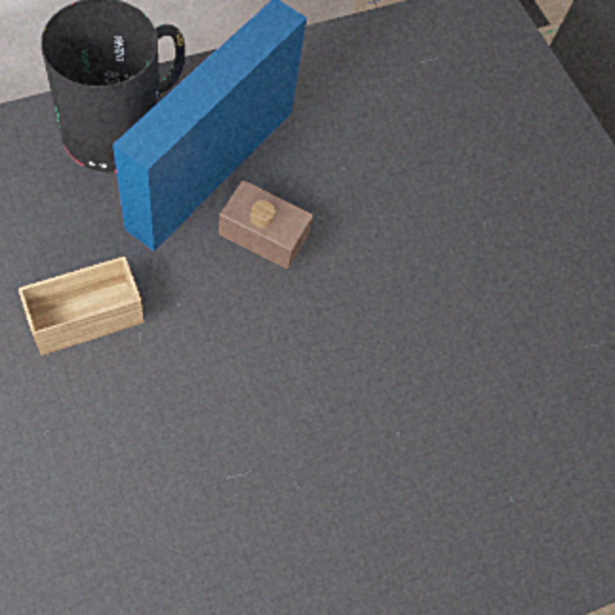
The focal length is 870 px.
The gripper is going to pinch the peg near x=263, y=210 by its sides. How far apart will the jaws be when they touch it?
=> 2.1 cm
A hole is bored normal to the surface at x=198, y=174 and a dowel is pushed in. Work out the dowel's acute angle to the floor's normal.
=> 90°
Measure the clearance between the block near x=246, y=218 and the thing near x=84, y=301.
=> 9.4 cm
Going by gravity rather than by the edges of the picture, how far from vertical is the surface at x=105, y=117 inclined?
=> 0°
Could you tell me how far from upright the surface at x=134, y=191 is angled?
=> 0°
